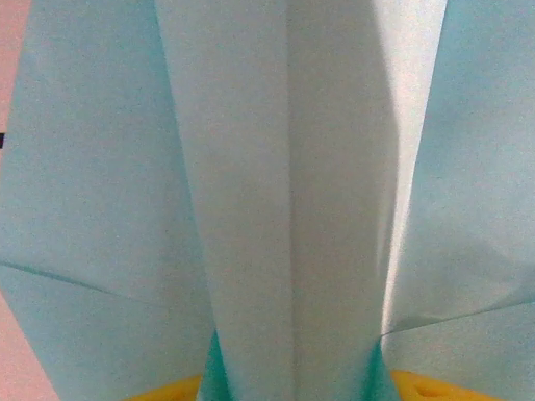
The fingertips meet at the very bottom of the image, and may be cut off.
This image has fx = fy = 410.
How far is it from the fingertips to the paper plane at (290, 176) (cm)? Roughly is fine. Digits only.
5
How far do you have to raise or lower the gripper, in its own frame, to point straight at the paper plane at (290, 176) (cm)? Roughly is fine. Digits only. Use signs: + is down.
-5
